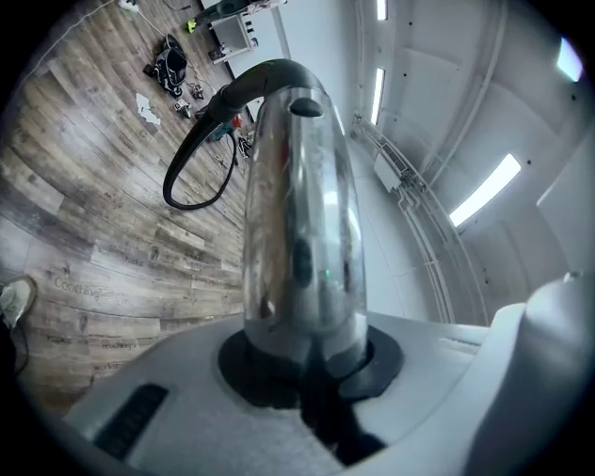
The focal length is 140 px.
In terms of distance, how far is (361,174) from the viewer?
3.337 metres

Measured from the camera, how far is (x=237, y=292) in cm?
127.5

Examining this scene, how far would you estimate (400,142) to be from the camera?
242.3cm

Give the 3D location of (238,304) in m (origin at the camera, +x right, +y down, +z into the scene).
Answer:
(-0.556, 0.626, 1.229)

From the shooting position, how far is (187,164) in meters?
0.940

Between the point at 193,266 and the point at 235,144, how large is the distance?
1.456 metres

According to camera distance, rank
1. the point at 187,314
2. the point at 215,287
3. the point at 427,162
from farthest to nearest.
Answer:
1. the point at 427,162
2. the point at 215,287
3. the point at 187,314

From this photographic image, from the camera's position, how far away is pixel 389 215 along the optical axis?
2.810m

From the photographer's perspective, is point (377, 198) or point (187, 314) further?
point (377, 198)

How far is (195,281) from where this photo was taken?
0.832 m

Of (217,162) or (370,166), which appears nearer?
(217,162)

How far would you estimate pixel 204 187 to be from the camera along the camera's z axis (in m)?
1.139

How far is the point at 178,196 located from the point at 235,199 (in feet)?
2.941

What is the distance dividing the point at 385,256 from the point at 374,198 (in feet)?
4.607

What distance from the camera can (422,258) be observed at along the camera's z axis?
234.6 cm

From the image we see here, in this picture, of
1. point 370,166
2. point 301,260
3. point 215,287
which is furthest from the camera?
point 370,166

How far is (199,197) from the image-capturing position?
104.7cm

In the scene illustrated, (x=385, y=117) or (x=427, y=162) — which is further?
(x=385, y=117)

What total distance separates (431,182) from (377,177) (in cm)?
144.9

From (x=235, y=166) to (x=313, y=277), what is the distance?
7.492 ft

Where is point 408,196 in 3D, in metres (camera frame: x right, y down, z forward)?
(2.146, -0.812, 2.283)

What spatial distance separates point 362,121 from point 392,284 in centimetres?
417.8

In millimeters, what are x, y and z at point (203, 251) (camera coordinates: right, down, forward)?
(-722, 107, 992)
